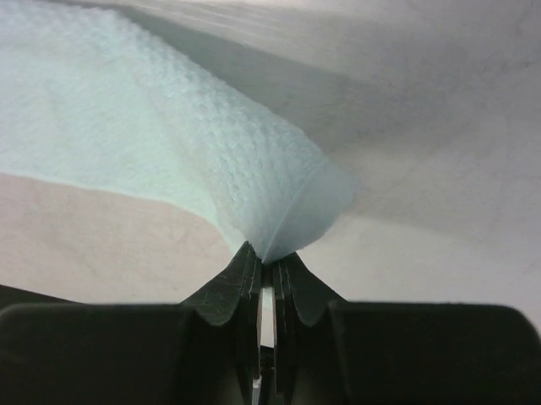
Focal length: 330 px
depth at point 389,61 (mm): 137
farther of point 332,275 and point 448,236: point 332,275
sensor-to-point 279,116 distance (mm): 164
